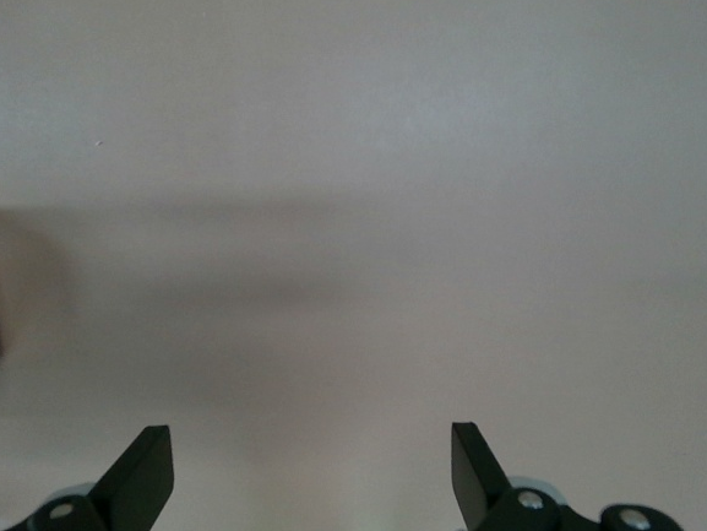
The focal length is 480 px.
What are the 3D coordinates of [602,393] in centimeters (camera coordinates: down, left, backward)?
(16.2, -31.6, -60.7)

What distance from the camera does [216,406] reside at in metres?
0.618

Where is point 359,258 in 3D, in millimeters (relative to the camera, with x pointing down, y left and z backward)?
(-9, -7, -566)

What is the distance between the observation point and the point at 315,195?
0.548 m

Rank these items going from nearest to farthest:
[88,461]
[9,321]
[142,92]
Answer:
[142,92]
[9,321]
[88,461]

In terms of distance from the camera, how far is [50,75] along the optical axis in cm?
51.7

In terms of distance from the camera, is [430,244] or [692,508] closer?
[430,244]

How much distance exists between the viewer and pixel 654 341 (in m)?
0.588

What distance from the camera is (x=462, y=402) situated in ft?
2.011

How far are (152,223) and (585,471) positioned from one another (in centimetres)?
64.2

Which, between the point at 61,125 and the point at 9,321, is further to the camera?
the point at 9,321

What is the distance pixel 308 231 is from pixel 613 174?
0.354 meters

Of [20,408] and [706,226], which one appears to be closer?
[706,226]

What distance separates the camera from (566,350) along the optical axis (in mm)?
593

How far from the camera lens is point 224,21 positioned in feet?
1.645

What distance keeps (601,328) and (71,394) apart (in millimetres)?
683

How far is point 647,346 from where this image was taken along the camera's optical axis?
590 millimetres

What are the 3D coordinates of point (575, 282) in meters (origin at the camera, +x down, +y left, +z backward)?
(0.020, -0.265, -0.571)

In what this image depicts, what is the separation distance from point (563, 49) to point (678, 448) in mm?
524

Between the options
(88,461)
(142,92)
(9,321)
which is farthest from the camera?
(88,461)

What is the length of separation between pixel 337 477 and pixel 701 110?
621 mm

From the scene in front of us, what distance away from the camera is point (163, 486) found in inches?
5.84

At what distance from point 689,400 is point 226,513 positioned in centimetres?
63.3
